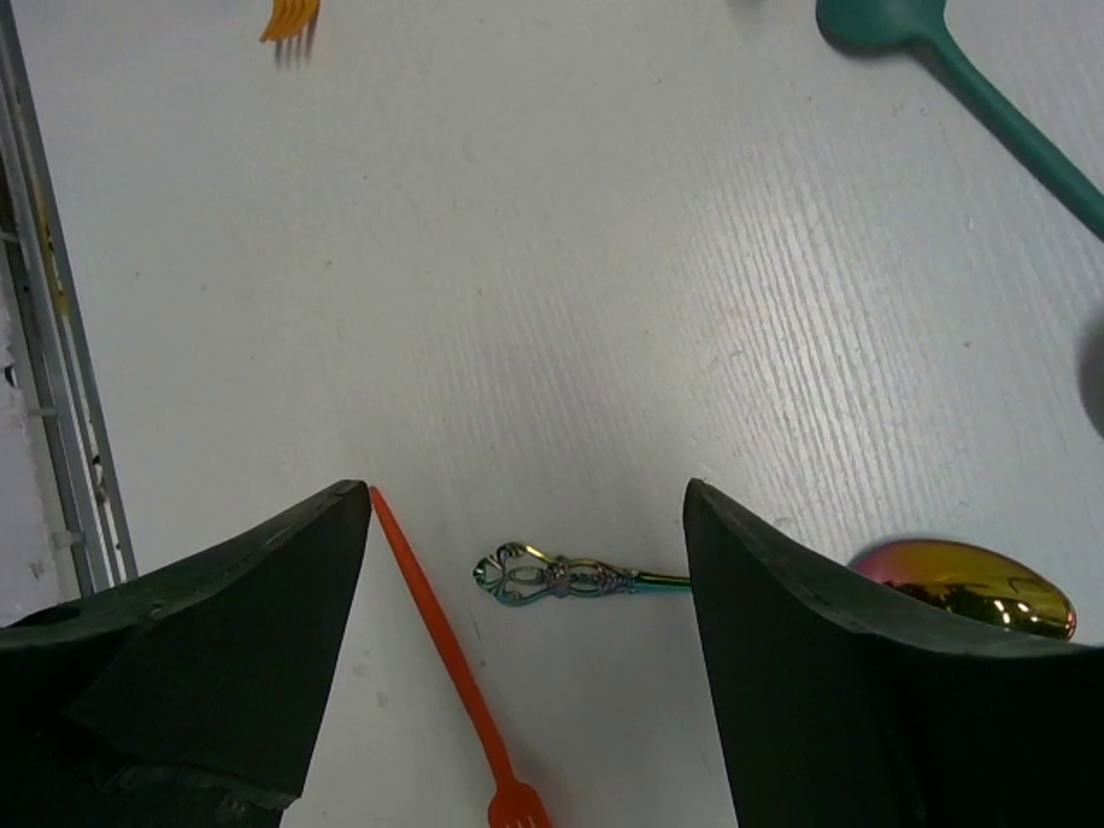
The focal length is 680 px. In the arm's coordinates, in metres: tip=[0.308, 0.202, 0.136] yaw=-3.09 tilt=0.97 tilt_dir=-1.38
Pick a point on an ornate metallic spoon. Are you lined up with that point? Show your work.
Ornate metallic spoon: at (520, 573)
Going straight down, the gripper lands at: (597, 488)
Gap right in the picture ≈ -0.031 m
Gap up in the picture ≈ -0.035 m
Picture right, in the arm's axes = (cos(yaw), sin(yaw)) = (cos(-3.09), sin(-3.09)) = (-0.999, -0.052)
Picture up, in the arm's axes = (-sin(yaw), cos(yaw)) = (0.052, -0.999)
Move = gap right × picture right + gap up × picture up = -0.031 × (-0.999, -0.052) + (-0.035) × (0.052, -0.999) = (0.029, 0.037) m
New position = tip + move = (0.308, 0.202) + (0.029, 0.037) = (0.337, 0.239) m
Length of the move = √(0.029² + 0.037²) = 0.047 m
Lined up (within 0.02 m)? 0.047 ≥ 0.02, so no
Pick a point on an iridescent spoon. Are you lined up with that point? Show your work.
Iridescent spoon: at (963, 578)
Going straight down, the gripper lands at: (597, 488)
Gap right in the picture ≈ 0.124 m
Gap up in the picture ≈ -0.027 m
Picture right, in the arm's axes = (cos(yaw), sin(yaw)) = (cos(-3.09), sin(-3.09)) = (-0.999, -0.052)
Picture up, in the arm's axes = (-sin(yaw), cos(yaw)) = (0.052, -0.999)
Move = gap right × picture right + gap up × picture up = 0.124 × (-0.999, -0.052) + (-0.027) × (0.052, -0.999) = (-0.125, 0.021) m
New position = tip + move = (0.308, 0.202) + (-0.125, 0.021) = (0.183, 0.223) m
Length of the move = √((-0.125)² + 0.021²) = 0.127 m
Lined up (within 0.02 m)? 0.127 ≥ 0.02, so no
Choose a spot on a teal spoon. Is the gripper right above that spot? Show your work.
Teal spoon: at (853, 25)
Going straight down, the gripper lands at: (597, 488)
Gap right in the picture ≈ 0.097 m
Gap up in the picture ≈ 0.171 m
Picture right, in the arm's axes = (cos(yaw), sin(yaw)) = (cos(-3.09), sin(-3.09)) = (-0.999, -0.052)
Picture up, in the arm's axes = (-sin(yaw), cos(yaw)) = (0.052, -0.999)
Move = gap right × picture right + gap up × picture up = 0.097 × (-0.999, -0.052) + 0.171 × (0.052, -0.999) = (-0.088, -0.176) m
New position = tip + move = (0.308, 0.202) + (-0.088, -0.176) = (0.220, 0.026) m
Length of the move = √((-0.088)² + (-0.176)²) = 0.197 m
Lined up (within 0.02 m)? 0.197 ≥ 0.02, so no
